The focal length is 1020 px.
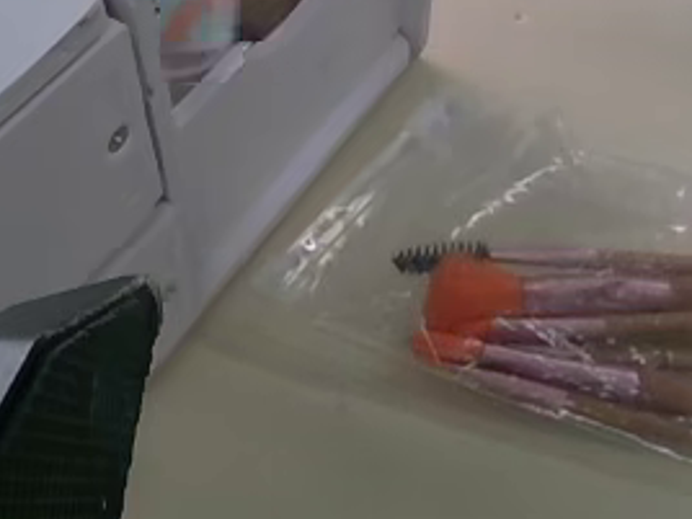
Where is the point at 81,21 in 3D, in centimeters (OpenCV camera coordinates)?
(-4.1, -3.7, 15.8)

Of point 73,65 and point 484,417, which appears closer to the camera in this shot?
point 73,65

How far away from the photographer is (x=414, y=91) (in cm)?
30.7

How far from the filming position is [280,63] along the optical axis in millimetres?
242

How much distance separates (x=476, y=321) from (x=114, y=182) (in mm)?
105

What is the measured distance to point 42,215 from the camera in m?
0.168

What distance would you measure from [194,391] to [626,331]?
109mm

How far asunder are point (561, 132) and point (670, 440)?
0.097 metres

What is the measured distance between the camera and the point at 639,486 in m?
0.240

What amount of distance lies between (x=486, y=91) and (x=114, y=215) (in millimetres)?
151

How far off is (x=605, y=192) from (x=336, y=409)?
10.0 centimetres

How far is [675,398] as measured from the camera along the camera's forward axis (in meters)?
0.250

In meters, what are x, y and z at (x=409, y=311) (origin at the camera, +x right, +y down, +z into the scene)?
(0.017, 0.013, 0.267)

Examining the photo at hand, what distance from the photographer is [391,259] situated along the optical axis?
0.276 meters

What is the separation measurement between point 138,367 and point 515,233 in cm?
19.8

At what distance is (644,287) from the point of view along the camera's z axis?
262 mm

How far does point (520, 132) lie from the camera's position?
29.8cm

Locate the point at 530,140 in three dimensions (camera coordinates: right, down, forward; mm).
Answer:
(54, -35, 297)

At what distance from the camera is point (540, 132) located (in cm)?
29.8
